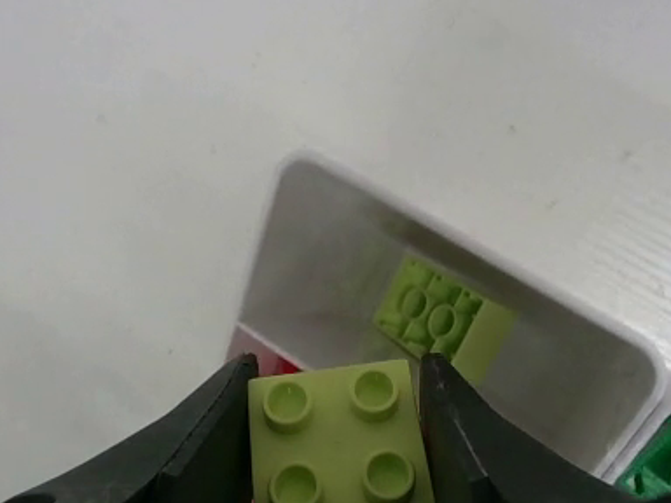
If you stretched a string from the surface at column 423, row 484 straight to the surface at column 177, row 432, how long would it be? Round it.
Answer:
~2 inches
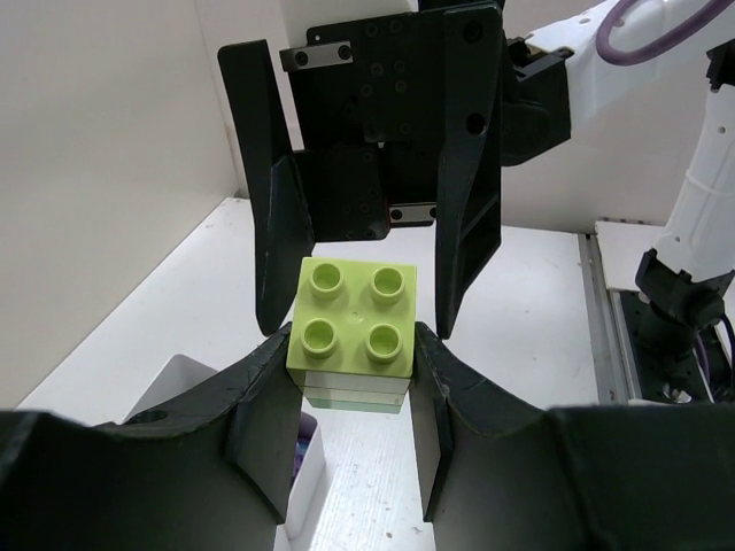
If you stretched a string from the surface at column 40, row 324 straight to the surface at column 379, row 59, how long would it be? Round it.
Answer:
~23 inches
